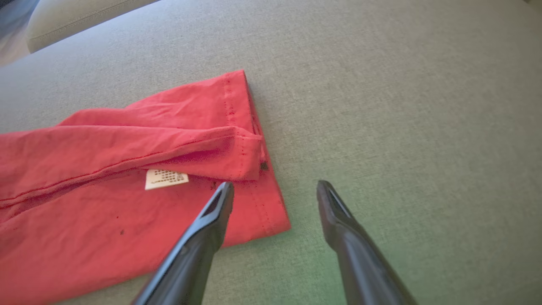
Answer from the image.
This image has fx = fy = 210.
If you stretched a string from pixel [172, 44] straight to pixel [73, 193], how long would it be (mm)?
Best guess: 196mm.
What distance is pixel [248, 23] from the camera at (mm)?
Roughly 240mm.
From the camera's point of view, which is nearer: pixel [487, 12] or pixel [440, 81]?
The nearer one is pixel [440, 81].
Of pixel [73, 193] and pixel [501, 210], is the latter farther from the camera? Write 1 for yes and 0 for no.
0
What's the spatial distance between pixel [487, 12] and pixel [440, 81] (mm)?
Roughly 122mm in a straight line.
